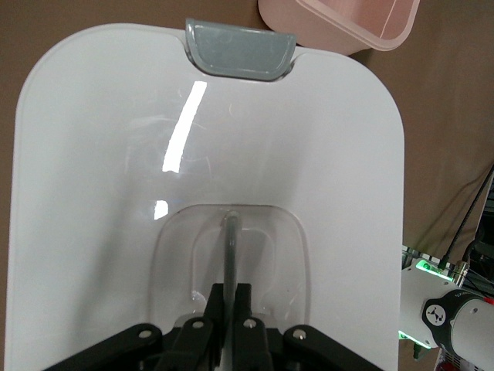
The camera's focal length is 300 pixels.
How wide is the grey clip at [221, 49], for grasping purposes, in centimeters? About 2.5 centimeters, judging by the image.
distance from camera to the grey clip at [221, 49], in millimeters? That's 159 millimeters.
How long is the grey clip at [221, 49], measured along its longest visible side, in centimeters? 5.6 centimeters.
